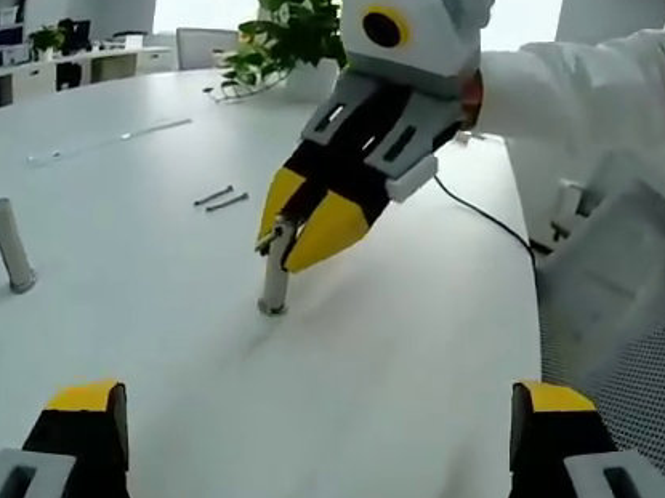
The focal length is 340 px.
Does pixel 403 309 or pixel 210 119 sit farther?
pixel 210 119

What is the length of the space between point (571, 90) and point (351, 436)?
0.288 m

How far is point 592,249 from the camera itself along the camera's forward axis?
0.904 feet

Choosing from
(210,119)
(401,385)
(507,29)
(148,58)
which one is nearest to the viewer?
(401,385)

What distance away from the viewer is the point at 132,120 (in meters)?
0.492

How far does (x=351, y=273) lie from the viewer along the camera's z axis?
0.271 metres

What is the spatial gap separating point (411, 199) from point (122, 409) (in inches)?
15.65

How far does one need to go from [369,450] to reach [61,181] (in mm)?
396

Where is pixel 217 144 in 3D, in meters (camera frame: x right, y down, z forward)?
(-0.164, -0.149, 0.450)

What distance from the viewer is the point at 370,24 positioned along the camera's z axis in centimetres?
14.9

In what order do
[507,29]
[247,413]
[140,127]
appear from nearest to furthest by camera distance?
[247,413] < [140,127] < [507,29]

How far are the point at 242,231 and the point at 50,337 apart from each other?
0.182 metres

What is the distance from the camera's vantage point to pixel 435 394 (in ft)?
0.616

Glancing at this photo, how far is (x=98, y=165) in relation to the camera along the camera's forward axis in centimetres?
33.5

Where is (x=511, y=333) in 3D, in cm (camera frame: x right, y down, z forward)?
(14.9, 7.1, 24.7)

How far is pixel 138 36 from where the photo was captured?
8.808 ft

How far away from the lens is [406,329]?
23.1 cm

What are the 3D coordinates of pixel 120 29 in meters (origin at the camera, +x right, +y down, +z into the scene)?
(-2.927, -3.085, 3.316)

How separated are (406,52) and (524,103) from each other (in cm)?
11.3

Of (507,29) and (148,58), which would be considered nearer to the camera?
(507,29)

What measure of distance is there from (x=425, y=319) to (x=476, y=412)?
8.3 centimetres

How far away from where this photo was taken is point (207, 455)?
0.424 feet

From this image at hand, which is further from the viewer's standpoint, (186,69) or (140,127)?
(186,69)
